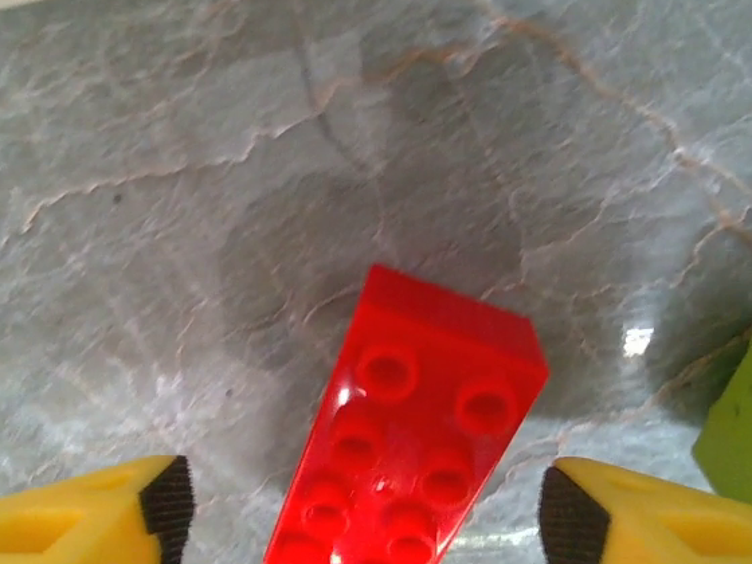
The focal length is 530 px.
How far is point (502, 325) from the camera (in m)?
0.090
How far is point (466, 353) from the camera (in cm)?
8.0
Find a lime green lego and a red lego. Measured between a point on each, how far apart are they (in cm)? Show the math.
Lime green lego: at (745, 445), depth ≈ 8.4 cm
Red lego: at (438, 378), depth ≈ 8.2 cm
Offset across the image ≈ 5.1 cm
Depth offset = 8.4 − 8.2 = 0.2 cm
Distance = √(offset across the image² + depth offset²) = √(5.1² + 0.2²) = 5.1 cm
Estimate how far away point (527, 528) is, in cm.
11.7
